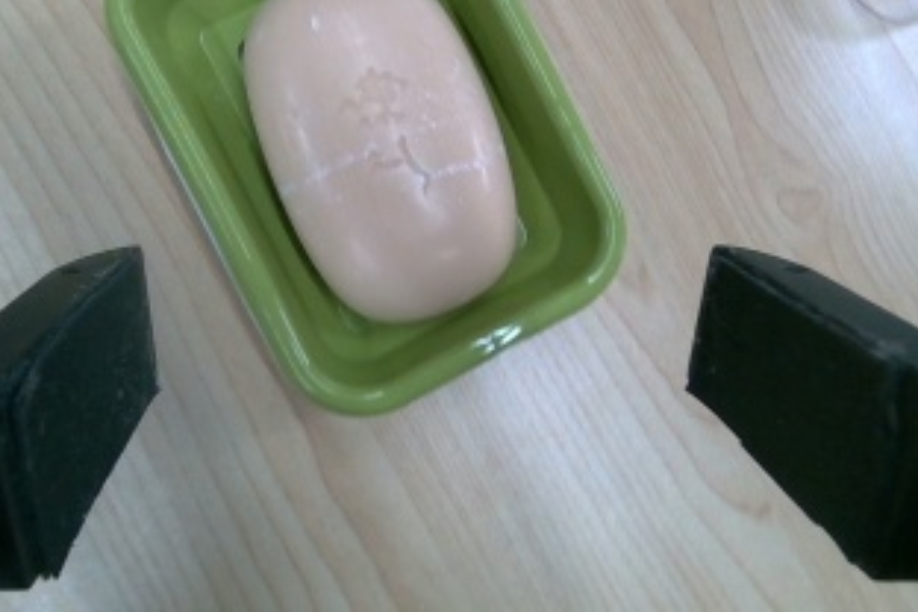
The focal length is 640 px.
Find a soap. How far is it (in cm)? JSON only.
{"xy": [381, 142], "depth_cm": 14.9}
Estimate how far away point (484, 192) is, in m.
0.153
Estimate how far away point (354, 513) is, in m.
0.184
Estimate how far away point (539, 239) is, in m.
0.179
